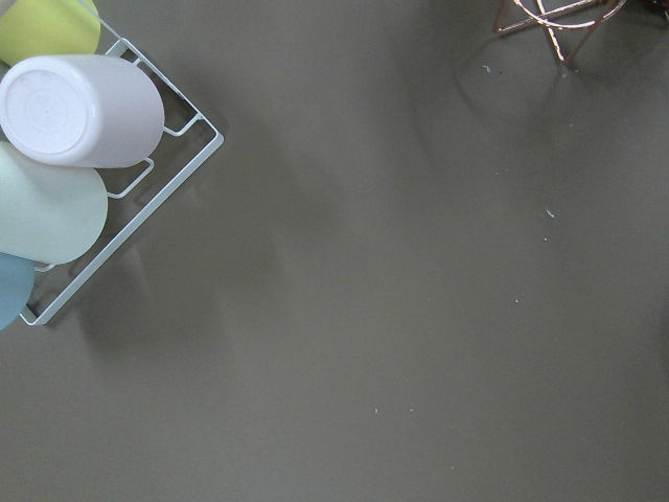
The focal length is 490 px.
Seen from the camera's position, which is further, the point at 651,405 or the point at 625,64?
the point at 625,64

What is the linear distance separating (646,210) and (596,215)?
1.50 inches

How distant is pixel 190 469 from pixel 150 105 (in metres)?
0.28

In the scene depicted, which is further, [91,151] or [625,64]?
[625,64]

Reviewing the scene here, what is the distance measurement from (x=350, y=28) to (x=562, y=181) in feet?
0.71

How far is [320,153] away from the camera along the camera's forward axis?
406mm

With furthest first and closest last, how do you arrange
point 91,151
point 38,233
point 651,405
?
point 651,405
point 38,233
point 91,151

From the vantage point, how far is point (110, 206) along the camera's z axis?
16.47 inches

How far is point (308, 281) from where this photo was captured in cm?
39.6

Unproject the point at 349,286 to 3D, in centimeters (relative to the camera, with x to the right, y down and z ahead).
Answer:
(1.2, 2.6, 39.3)

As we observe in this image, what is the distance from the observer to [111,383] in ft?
1.32

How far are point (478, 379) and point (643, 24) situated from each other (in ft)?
1.04

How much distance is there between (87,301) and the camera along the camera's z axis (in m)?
0.41

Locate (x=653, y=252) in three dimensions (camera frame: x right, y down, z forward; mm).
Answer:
(246, -1, 373)

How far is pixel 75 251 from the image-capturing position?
0.33m

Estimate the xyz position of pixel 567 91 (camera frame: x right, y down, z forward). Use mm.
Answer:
(188, -131, 392)

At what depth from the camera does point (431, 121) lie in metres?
0.40

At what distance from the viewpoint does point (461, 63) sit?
40.3 centimetres

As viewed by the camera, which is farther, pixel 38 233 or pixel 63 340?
pixel 63 340

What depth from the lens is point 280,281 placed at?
39.9 centimetres

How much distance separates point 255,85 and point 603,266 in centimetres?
31.9

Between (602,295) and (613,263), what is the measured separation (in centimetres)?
2.7

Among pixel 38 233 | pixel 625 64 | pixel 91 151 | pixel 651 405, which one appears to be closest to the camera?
pixel 91 151
